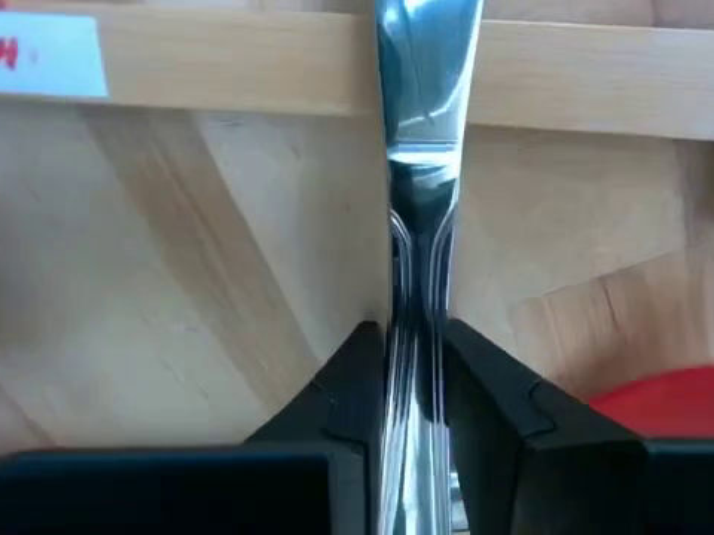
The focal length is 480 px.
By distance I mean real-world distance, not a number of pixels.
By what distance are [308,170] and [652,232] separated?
0.231 feet

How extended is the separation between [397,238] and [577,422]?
0.044 metres

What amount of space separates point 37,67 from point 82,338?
0.180ft

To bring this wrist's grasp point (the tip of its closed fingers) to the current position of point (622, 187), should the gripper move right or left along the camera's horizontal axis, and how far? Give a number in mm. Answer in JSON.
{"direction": "right", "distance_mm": 37}

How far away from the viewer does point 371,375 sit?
7.8cm

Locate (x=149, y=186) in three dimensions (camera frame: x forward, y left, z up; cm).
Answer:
(9.2, 3.9, 1.5)

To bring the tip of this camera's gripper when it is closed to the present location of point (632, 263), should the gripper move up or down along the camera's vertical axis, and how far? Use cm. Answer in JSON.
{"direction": "up", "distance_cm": 1.8}

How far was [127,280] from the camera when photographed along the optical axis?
10.0 cm

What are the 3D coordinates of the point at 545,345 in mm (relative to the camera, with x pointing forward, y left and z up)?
(108, -43, -18)

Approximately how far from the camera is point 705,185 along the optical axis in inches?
3.63

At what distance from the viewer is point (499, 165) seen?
0.293ft

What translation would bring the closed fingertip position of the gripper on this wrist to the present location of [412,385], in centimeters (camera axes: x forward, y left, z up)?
(-1.4, 0.3, -0.5)

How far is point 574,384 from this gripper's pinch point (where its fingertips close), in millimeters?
39

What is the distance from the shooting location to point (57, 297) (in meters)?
0.102

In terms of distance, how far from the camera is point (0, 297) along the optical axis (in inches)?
4.01

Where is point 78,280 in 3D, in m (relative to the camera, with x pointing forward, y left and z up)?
(0.100, 0.057, -0.003)

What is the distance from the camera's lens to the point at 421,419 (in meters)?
0.095

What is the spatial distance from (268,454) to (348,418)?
0.031 meters

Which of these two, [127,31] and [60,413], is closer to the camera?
[127,31]

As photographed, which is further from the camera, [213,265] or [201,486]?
[213,265]

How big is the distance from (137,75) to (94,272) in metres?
0.041

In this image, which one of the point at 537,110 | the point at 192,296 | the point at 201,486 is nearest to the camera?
the point at 201,486

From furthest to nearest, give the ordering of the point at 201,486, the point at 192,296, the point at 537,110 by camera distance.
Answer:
1. the point at 192,296
2. the point at 537,110
3. the point at 201,486

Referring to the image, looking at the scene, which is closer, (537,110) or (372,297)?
(537,110)

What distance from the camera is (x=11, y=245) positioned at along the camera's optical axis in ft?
0.318

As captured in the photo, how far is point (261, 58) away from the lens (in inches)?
3.24

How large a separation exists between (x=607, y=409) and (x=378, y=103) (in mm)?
88
